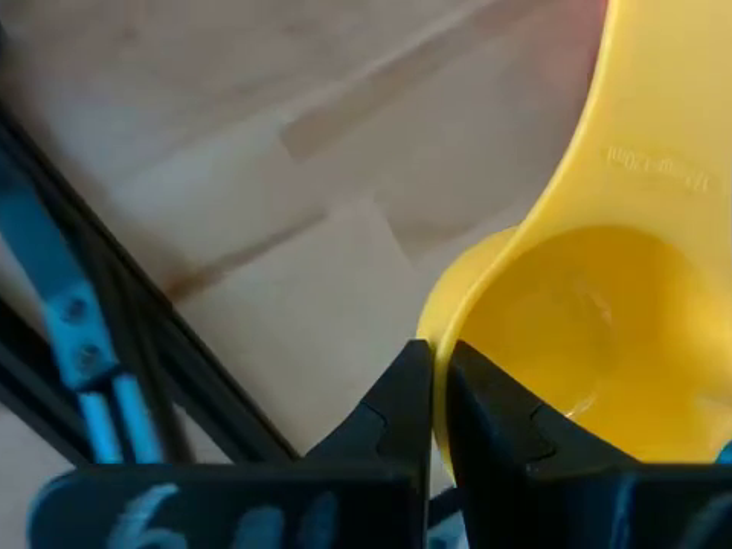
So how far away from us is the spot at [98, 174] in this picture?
Approximately 21.0 centimeters
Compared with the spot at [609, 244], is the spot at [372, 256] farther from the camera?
Yes
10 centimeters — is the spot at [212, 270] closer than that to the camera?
No
